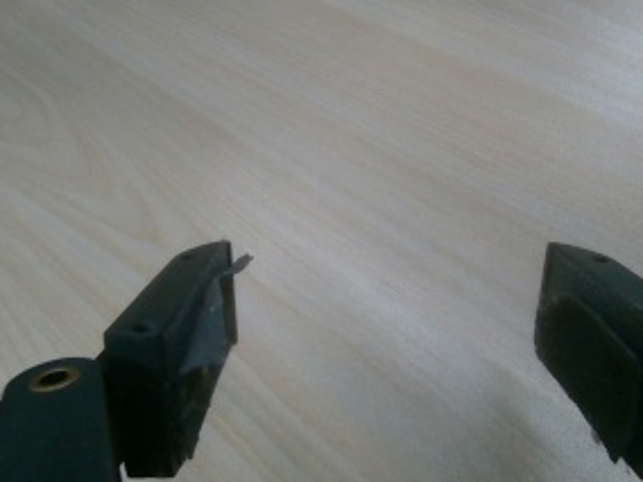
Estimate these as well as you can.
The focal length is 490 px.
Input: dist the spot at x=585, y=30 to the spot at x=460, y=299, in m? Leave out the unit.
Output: 0.130
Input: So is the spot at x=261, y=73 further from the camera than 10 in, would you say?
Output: nope
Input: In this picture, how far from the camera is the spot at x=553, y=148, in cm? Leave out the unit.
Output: 16.4
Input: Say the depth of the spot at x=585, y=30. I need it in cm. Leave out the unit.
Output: 19.1
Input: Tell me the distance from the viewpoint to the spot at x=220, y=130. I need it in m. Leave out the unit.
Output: 0.192
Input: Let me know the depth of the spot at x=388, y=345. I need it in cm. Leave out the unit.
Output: 13.8
